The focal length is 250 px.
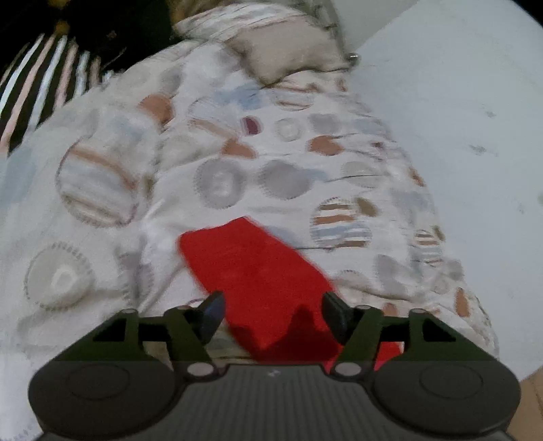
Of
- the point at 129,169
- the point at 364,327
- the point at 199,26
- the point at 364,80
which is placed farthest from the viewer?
the point at 364,80

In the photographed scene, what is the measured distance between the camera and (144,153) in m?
0.221

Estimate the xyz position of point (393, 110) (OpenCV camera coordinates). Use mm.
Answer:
(693, -733, 1226)

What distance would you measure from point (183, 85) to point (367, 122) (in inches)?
16.16

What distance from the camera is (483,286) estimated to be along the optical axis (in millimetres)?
999

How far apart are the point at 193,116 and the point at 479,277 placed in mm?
1466

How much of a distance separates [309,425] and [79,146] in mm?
234

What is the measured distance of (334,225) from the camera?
0.277m

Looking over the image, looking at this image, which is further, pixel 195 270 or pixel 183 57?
pixel 183 57

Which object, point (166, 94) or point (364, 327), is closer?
point (364, 327)

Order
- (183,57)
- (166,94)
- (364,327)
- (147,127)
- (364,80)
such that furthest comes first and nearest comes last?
(364,80) → (183,57) → (166,94) → (147,127) → (364,327)

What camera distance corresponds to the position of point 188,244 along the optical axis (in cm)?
19.9

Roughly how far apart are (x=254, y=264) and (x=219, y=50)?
414mm

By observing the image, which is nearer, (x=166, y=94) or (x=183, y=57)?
(x=166, y=94)

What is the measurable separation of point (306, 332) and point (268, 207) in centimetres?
14.6

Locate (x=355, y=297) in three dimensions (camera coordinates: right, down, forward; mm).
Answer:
(80, 61, 237)

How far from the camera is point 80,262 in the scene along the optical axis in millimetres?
119

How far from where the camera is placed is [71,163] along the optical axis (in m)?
0.142

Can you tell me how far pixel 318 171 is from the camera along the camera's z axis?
331 millimetres

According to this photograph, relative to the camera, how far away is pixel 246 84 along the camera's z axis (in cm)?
39.9

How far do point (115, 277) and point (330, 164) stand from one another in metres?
0.315

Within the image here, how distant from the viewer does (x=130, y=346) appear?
0.210 feet

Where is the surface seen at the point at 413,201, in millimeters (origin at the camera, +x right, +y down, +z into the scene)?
(293, -73, 474)
